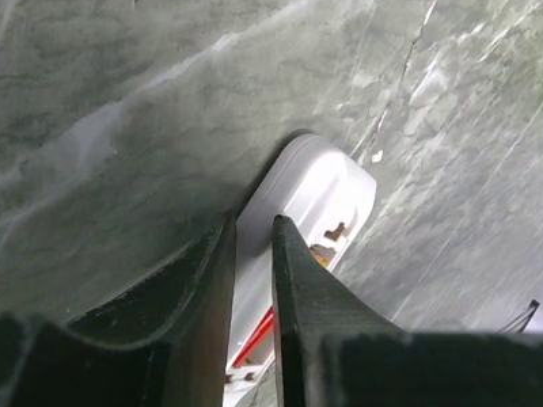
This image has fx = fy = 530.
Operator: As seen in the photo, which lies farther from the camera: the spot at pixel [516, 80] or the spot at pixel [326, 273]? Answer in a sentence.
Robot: Of the pair the spot at pixel [516, 80] and the spot at pixel [326, 273], the one farther out is the spot at pixel [516, 80].
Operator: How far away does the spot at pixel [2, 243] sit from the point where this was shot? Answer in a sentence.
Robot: Measured from the camera, the spot at pixel [2, 243] is 11.2 centimetres away.
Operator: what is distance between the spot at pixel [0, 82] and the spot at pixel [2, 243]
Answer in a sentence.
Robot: As the crow flies, the spot at pixel [0, 82] to the spot at pixel [2, 243] is 3.6 centimetres.
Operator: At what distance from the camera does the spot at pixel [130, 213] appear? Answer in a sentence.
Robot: The depth of the spot at pixel [130, 213] is 13.2 centimetres.
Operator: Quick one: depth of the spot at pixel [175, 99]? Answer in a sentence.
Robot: In this image, the depth of the spot at pixel [175, 99] is roughly 12.2 centimetres.
